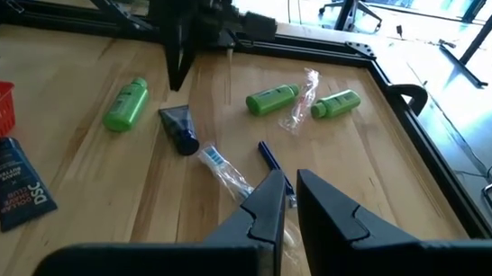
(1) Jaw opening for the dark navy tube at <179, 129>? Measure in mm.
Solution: My estimate is 37 mm.
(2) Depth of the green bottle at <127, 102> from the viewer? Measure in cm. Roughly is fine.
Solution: Looks like 40 cm.
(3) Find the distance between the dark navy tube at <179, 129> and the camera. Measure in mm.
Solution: About 386 mm from the camera.
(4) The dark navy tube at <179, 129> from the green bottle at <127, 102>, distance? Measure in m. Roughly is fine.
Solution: I'd say 0.09 m.
